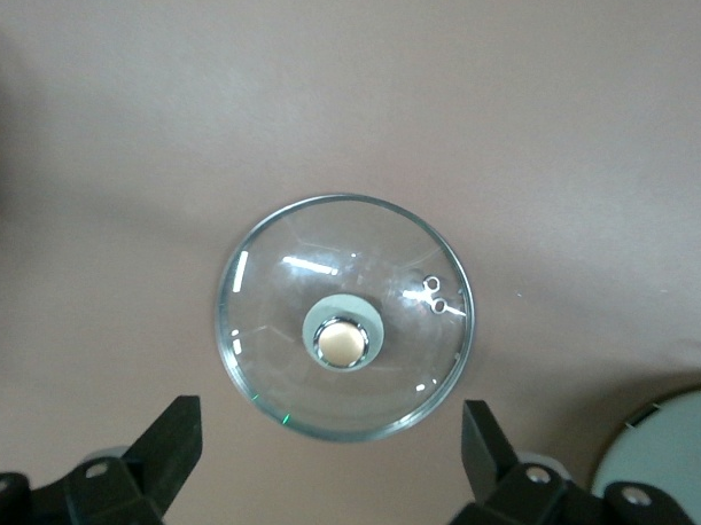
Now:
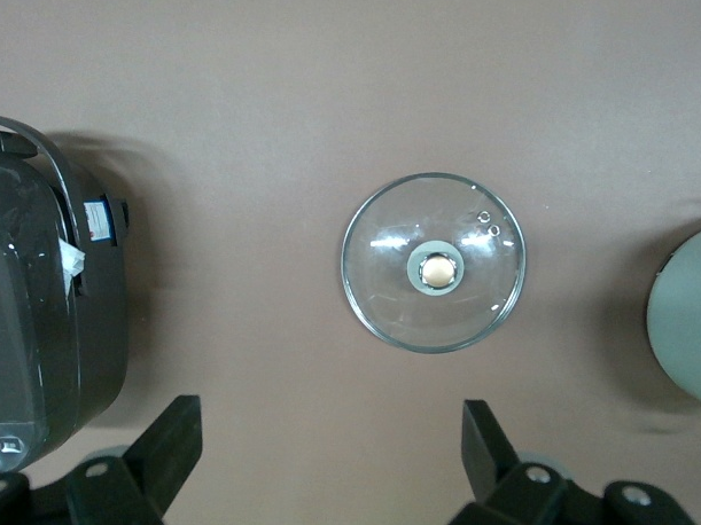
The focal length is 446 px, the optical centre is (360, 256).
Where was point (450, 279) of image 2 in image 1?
[356, 357]
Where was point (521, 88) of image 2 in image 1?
[538, 126]
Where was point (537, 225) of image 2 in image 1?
[498, 313]
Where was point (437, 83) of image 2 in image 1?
[429, 78]
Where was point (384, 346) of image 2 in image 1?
[250, 405]
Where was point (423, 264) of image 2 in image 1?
[327, 325]
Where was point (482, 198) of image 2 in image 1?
[438, 255]
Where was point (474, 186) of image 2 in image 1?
[433, 236]
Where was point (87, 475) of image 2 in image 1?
on the gripper
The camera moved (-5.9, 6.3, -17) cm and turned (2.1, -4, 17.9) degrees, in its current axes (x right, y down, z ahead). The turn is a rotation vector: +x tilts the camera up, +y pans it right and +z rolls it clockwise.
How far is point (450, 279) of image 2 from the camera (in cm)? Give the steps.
Same point in image 1: (356, 357)
Lens distortion: small
Without the rotation = (356, 357) rotated by (-2.1, 4, -17.9) degrees = (421, 366)
Disparity in y = 366 − 279 = 87 px
Pixels from centre = 366 − 256 = 110 px
Depth = (focal length × move down − pixels from centre × move ahead) / disparity = (446 × 6.3 − 110 × (-17)) / 87 = (2809.8 − (-1870)) / 87 = 4679.8 / 87 = 53.8 cm
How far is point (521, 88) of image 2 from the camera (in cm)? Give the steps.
Same point in image 1: (538, 126)
Lens distortion: small
Without the rotation = (538, 126) rotated by (-2.1, 4, -17.9) degrees = (525, 86)
Disparity in x = 525 − 521 = 4 px, too small to triangulate
Depth by eye ≈ 55.4 cm
